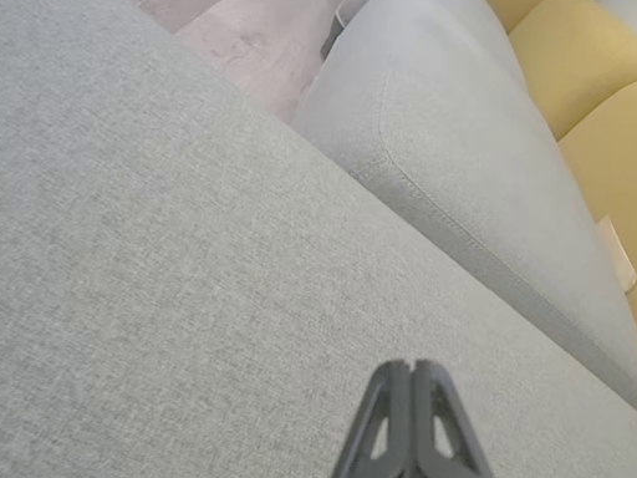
Depth of the surface at (521, 65) minus depth of the surface at (479, 186), in centimeters?
154.6 cm
Which is at a greater distance from the camera, the surface at (113, 232) or the surface at (467, 219)?
the surface at (467, 219)
Can you tell how far the surface at (227, 250) is from the camera, in centimeters?
28.2 cm
In terms of distance from the camera, does the surface at (259, 346) exceed the surface at (635, 445)?
no
Say how far the surface at (227, 250) is from the surface at (521, 65). Answer in centimeters.
224.2 cm
How much distance lies between the surface at (479, 186) and the surface at (467, 219), point to point, in centimeters?
6.7 cm
